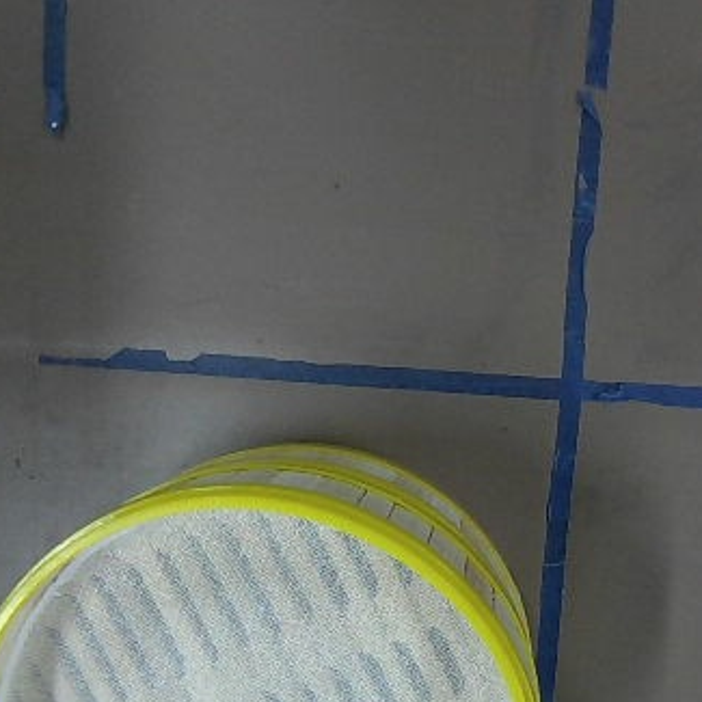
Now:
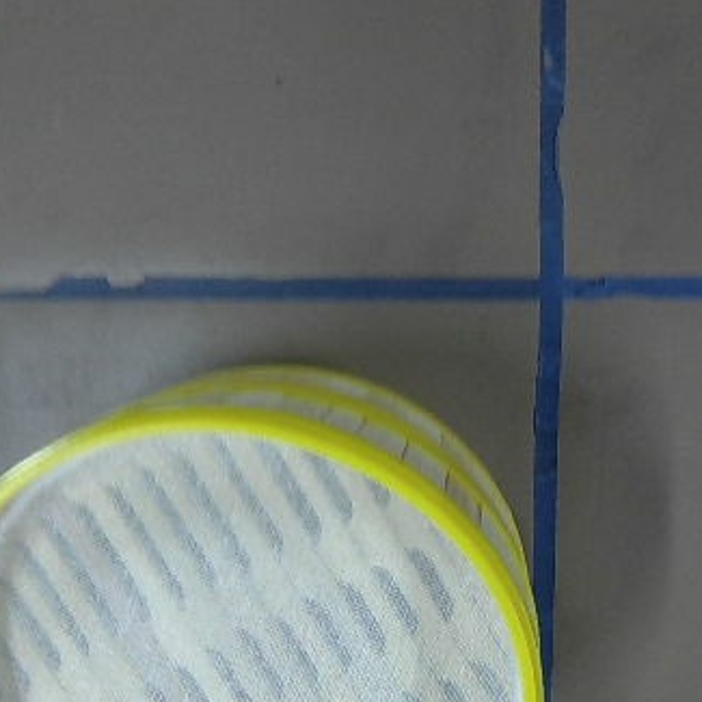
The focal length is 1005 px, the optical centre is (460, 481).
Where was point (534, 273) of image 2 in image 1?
[556, 375]
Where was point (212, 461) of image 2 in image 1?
[255, 534]
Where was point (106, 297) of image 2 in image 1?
[163, 370]
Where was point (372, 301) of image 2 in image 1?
[406, 392]
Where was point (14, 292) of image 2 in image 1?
[77, 362]
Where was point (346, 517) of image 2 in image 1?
[372, 594]
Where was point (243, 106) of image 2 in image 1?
[302, 210]
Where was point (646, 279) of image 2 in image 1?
[659, 389]
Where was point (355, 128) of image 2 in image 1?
[402, 236]
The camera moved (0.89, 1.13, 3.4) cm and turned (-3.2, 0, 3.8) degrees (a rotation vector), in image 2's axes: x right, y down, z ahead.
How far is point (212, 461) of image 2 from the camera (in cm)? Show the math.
Match in image 1: (255, 534)
Lens distortion: small
Without the rotation = (255, 534) rotated by (3.2, 0, -3.8) degrees = (257, 491)
Shift in x = 257 - 212 = 45 px
Pixels from centre = 257 - 460 = -203 px
Depth = (focal length * move right - pixels from centre * move ahead) / shift = (1005 * 0.89 - (-203) * 3.4) / 45 = (894.45 - (-690.2)) / 45 = 1584.65 / 45 = 35.2 cm
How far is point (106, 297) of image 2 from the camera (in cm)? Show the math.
Match in image 1: (163, 370)
Lens distortion: small
Without the rotation = (163, 370) rotated by (3.2, 0, -3.8) degrees = (152, 333)
Shift in x = 152 - 106 = 46 px
Pixels from centre = 152 - 460 = -308 px
Depth = (focal length * move right - pixels from centre * move ahead) / shift = (1005 * 0.89 - (-308) * 3.4) / 46 = (894.45 - (-1047.2)) / 46 = 1941.65 / 46 = 42.2 cm
